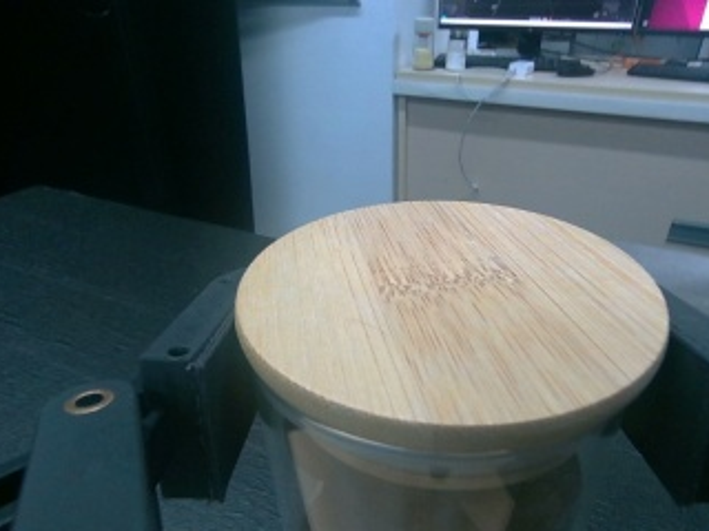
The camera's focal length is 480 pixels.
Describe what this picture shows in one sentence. A glass jar with a round wooden lid sits between the dark jaws of a gripper, with a desk holding monitors and keyboards in the background.
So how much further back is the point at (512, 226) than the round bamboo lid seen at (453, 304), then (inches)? 0.8
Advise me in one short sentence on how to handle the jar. Grip the glass body gently but firmly and keep it upright, since the glass could break and the lid might come off.
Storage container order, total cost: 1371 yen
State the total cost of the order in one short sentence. The total cost of the order is 1371 yen.
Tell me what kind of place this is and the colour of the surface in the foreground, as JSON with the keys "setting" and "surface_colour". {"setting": "indoor room with a computer desk", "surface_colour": "dark grey"}
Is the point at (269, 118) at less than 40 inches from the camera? No.
